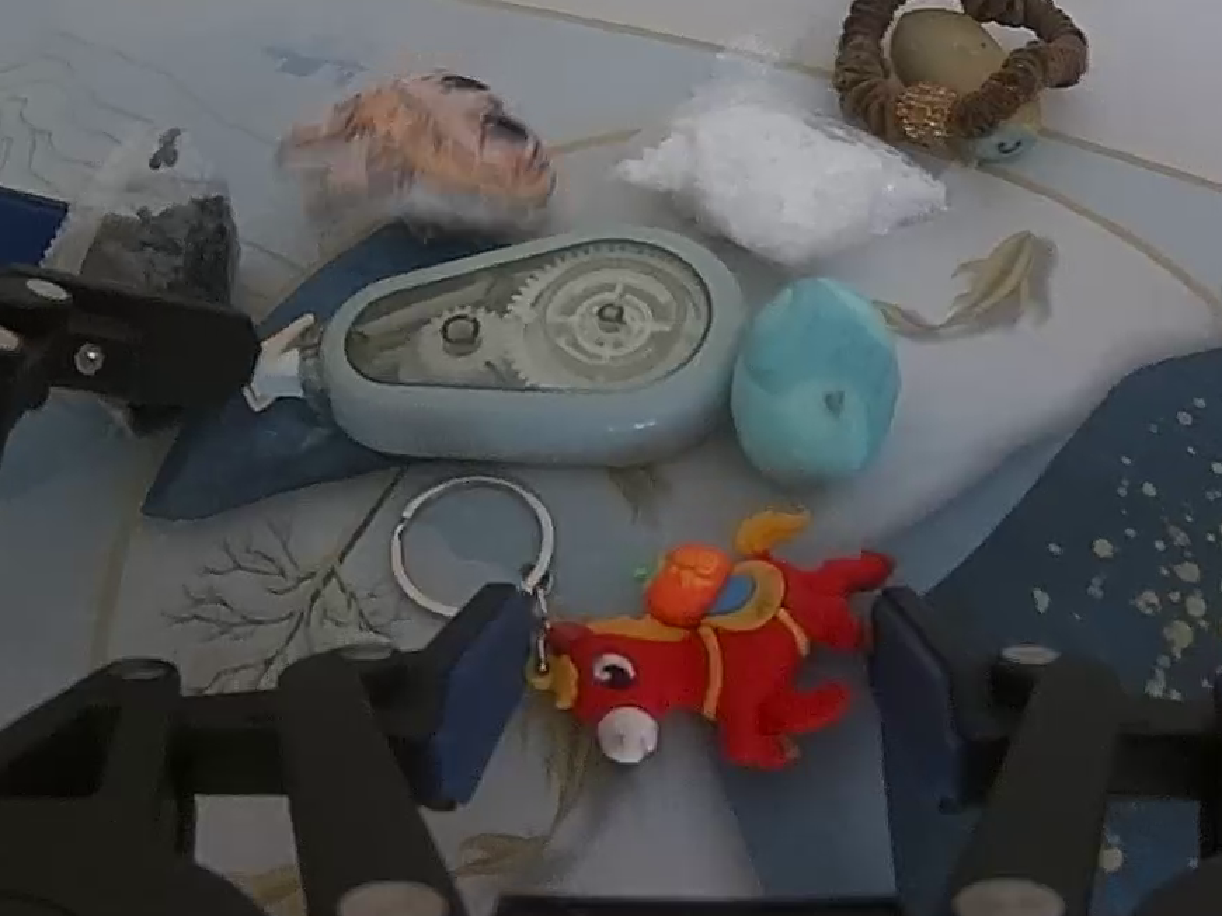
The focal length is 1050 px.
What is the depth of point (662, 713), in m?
0.16
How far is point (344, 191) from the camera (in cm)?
19.6
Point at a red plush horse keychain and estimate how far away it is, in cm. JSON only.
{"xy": [727, 654], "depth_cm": 14.3}
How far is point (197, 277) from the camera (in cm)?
18.7
